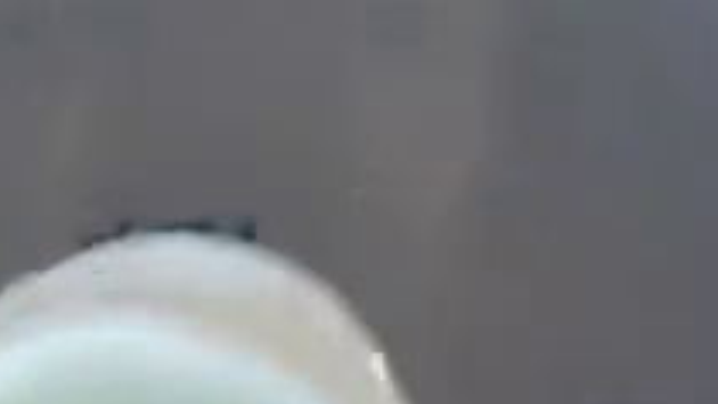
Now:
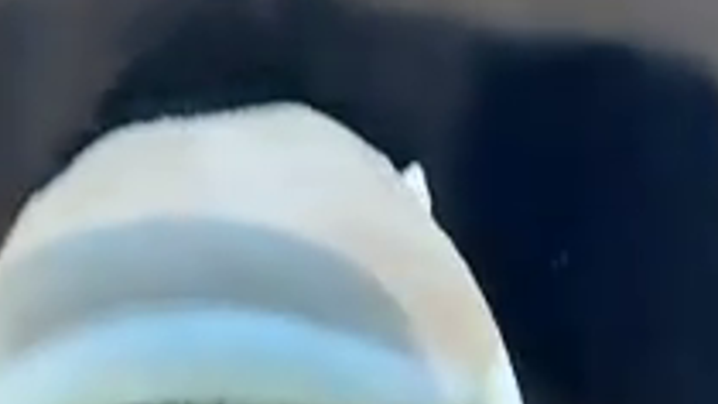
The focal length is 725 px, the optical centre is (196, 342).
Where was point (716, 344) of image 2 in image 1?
out of view
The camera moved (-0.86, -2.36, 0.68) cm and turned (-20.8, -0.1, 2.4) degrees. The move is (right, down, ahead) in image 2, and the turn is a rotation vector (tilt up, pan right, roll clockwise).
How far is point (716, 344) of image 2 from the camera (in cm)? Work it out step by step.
In image 1: out of view, so can't triangulate
Depth by eye ≈ 16.5 cm
